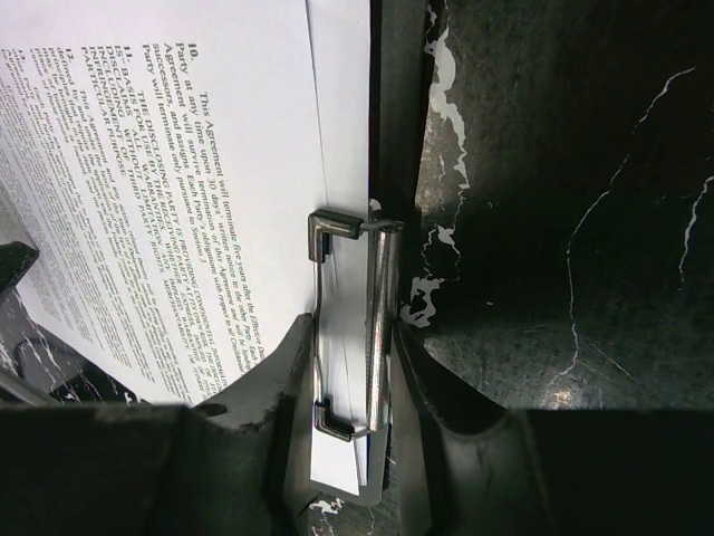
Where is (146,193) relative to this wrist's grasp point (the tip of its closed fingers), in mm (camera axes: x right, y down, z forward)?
(-79, -49, 13)

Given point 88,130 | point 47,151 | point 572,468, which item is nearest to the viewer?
point 572,468

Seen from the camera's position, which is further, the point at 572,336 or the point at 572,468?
the point at 572,336

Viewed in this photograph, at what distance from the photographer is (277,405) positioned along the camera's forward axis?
7.5cm

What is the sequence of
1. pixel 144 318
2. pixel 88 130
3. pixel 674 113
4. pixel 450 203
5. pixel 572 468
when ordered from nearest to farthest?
pixel 572 468 → pixel 674 113 → pixel 450 203 → pixel 88 130 → pixel 144 318

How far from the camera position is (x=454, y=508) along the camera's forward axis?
0.060m

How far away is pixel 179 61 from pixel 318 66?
46mm

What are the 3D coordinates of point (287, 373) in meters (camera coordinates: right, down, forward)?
(-0.016, 0.021, 0.093)

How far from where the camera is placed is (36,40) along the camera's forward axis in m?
0.152

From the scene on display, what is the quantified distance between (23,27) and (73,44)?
2.8 centimetres

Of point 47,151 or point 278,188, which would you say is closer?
point 278,188

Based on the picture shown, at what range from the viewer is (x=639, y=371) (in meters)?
0.114

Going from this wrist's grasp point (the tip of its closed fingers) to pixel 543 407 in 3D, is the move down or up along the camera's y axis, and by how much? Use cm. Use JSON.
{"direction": "down", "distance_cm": 2.2}

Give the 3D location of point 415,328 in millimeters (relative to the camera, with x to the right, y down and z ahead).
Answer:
(18, 19, 145)

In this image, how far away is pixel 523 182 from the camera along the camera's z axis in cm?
10.6

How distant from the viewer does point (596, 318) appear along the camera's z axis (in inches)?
4.45

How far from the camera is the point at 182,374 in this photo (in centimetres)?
21.9

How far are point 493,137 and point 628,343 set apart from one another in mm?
63

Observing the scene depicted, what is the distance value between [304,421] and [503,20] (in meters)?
0.094

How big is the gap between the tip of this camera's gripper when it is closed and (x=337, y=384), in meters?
0.029

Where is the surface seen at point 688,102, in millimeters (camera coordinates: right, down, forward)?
(63, -33, 84)

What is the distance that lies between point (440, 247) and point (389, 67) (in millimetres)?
50

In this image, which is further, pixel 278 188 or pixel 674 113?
pixel 278 188

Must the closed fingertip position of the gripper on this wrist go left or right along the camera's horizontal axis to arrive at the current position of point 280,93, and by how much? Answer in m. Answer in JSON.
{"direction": "left", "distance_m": 0.019}

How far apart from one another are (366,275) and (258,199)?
4.1 cm

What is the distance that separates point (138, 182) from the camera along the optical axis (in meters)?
0.161

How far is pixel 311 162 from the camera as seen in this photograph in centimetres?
12.1
